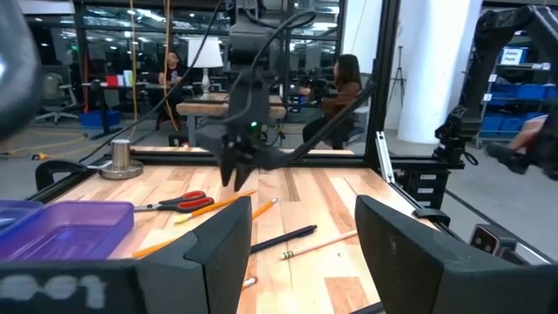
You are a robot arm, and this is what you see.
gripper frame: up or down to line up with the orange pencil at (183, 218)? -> down
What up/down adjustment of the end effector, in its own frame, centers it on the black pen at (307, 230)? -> 217 mm down
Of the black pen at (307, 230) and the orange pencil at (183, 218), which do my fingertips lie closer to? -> the black pen
